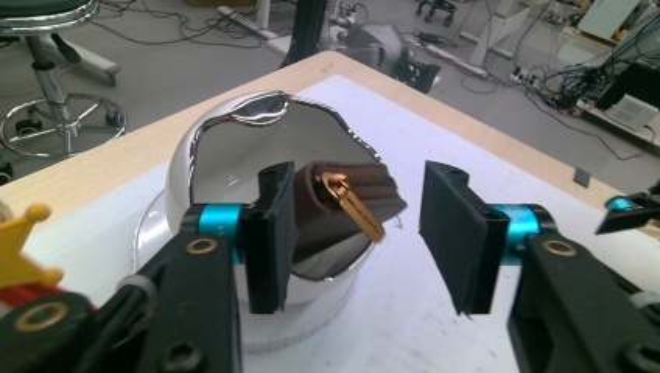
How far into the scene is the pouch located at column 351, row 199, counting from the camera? 13.9 cm
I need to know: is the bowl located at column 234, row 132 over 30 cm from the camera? no
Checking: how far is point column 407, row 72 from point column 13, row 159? 161.6 cm
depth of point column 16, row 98 119.0 cm
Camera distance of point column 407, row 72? 175.4 cm
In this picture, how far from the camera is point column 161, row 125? 36.6 cm
